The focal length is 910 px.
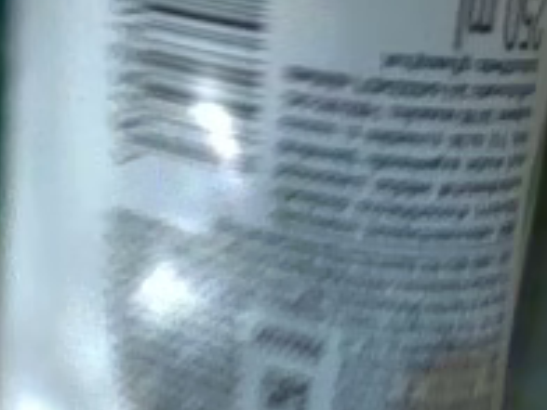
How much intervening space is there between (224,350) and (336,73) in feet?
0.099

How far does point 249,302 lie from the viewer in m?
0.091

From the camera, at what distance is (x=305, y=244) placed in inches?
3.48

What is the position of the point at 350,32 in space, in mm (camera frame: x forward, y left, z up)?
(82, -7, 16)

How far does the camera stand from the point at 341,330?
0.089m

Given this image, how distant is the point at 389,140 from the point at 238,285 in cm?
2.1

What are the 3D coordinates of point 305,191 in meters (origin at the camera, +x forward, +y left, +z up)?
(0.087, -0.003, 0.001)

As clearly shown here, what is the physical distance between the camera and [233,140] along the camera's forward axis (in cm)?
8.8

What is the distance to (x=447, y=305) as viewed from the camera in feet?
0.295

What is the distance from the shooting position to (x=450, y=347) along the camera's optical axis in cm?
9.1

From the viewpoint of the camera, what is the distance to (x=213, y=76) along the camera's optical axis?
0.087 metres

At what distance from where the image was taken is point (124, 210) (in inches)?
3.68

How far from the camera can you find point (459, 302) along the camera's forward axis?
9.0 cm

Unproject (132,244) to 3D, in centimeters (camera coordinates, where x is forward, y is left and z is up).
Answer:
(9.4, 1.4, -0.4)
